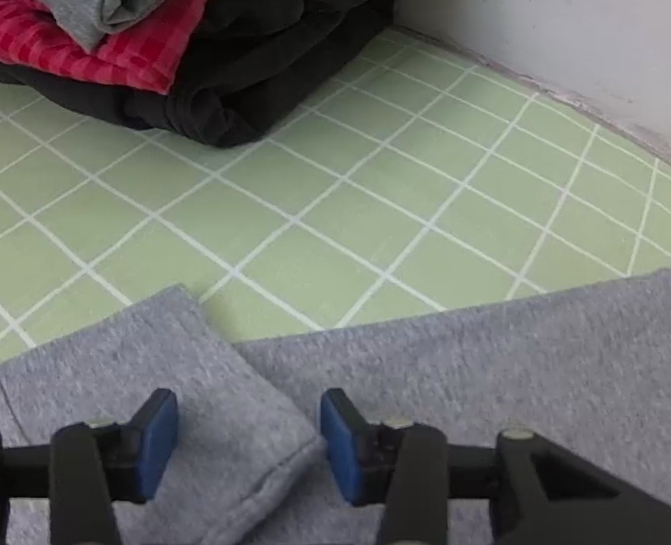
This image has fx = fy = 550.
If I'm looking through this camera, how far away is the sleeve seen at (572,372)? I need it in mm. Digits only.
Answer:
194
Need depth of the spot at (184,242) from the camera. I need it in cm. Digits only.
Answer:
22.0
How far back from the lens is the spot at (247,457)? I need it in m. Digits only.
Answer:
0.139
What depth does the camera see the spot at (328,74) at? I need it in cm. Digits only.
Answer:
31.1
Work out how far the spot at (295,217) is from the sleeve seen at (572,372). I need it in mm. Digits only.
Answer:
132
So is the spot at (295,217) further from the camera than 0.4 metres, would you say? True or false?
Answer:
False.
